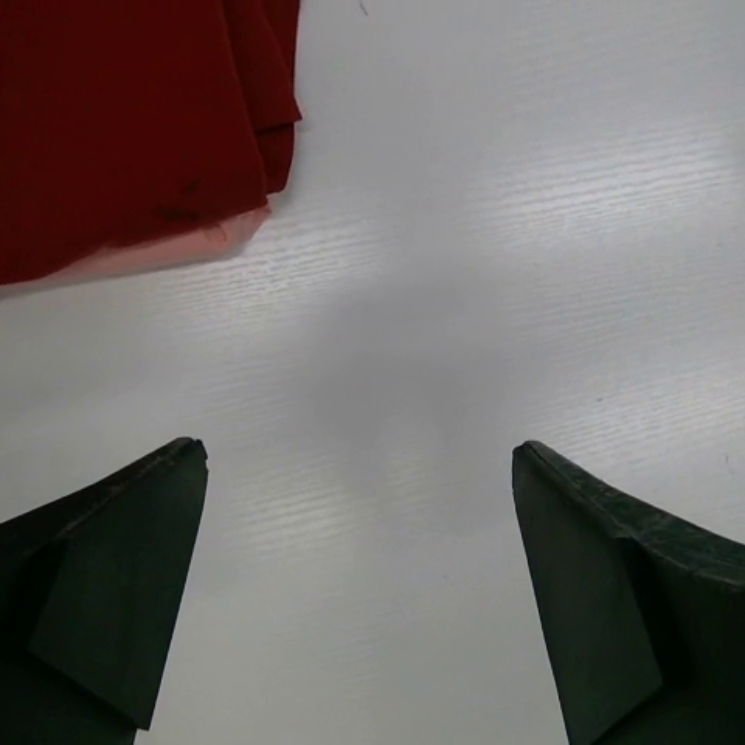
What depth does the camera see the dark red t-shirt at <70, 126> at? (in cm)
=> 23.1
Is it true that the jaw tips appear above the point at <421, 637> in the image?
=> yes
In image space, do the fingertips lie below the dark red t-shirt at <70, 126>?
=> yes
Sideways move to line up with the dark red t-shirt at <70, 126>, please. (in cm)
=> left by 11.4
